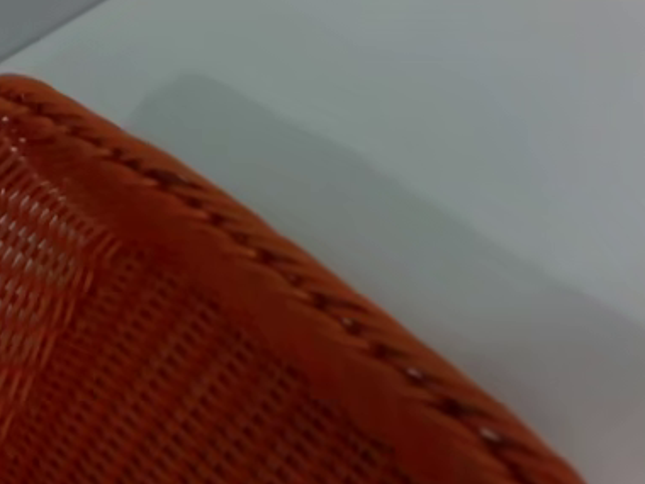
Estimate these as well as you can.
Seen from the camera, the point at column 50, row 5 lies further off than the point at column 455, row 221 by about 0.11 m.
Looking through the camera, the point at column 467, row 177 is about 0.36 m away.
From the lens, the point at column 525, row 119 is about 0.36 m away.
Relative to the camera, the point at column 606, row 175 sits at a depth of 0.34 m.
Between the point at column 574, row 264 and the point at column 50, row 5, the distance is 0.27 m.
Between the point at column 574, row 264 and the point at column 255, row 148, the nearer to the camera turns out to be the point at column 574, row 264.
